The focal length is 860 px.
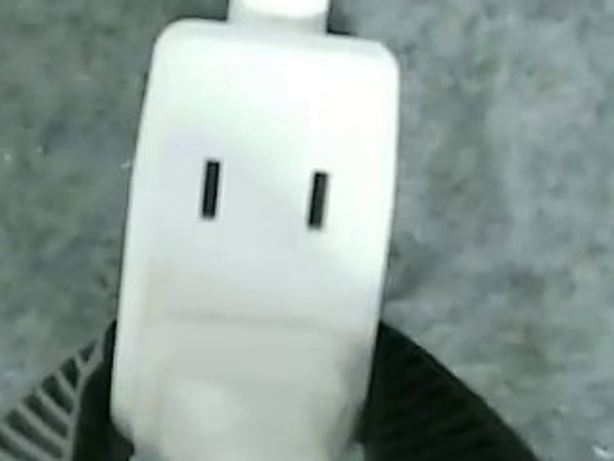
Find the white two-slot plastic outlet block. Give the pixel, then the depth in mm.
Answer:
(258, 143), 112 mm

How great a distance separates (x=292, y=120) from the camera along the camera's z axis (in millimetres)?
113

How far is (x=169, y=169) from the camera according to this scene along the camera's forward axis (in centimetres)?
11.0

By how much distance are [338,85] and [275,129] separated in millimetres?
10

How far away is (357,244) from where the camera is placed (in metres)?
0.116

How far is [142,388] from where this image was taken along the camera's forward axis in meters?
0.105

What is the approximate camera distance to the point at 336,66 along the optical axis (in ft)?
0.368

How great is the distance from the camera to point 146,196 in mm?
107

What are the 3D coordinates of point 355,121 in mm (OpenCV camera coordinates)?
(6, -14, 114)

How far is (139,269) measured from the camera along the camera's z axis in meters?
0.104

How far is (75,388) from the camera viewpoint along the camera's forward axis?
10.6 centimetres

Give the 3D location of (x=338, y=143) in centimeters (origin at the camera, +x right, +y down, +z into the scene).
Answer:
(0.4, -1.1, 11.4)
